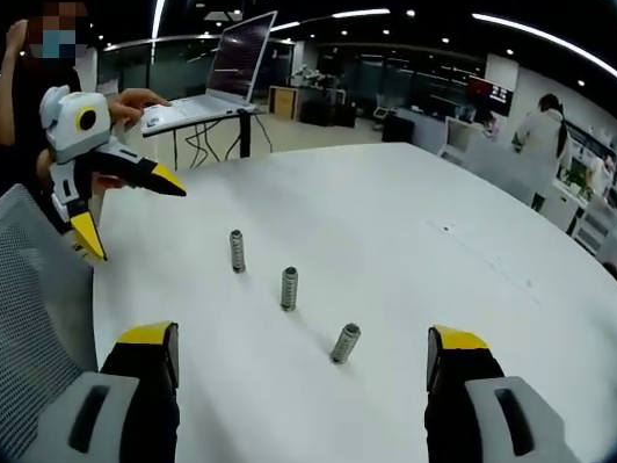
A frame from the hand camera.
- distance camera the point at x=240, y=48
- 0.495 m
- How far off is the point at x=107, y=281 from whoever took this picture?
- 0.242 m
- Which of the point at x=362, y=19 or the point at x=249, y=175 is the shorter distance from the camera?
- the point at x=249, y=175
